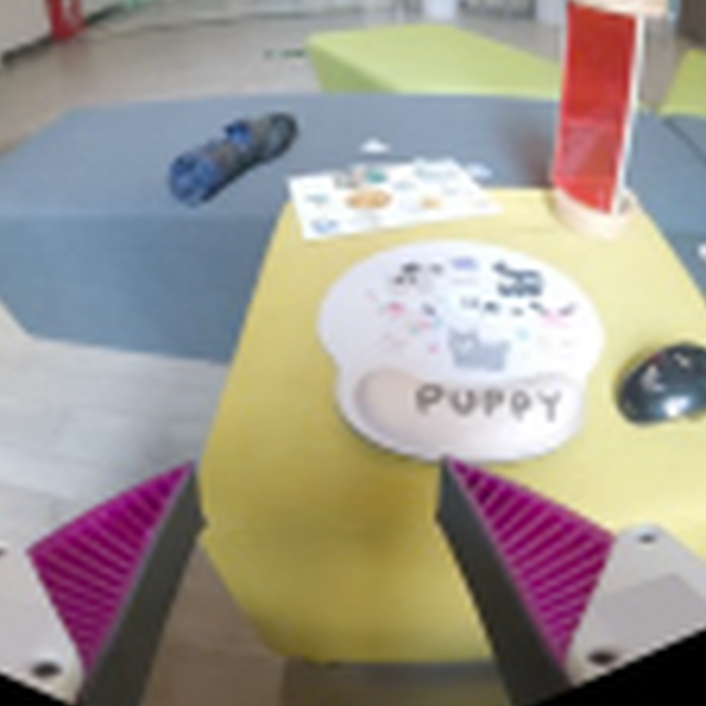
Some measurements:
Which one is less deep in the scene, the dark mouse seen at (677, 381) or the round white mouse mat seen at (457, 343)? dark mouse
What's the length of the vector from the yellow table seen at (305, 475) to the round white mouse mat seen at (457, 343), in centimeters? 15.3
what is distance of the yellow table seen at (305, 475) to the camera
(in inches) 13.4
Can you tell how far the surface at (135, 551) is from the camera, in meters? 0.108
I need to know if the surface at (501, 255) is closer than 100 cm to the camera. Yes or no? yes
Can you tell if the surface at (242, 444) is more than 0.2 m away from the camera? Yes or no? yes
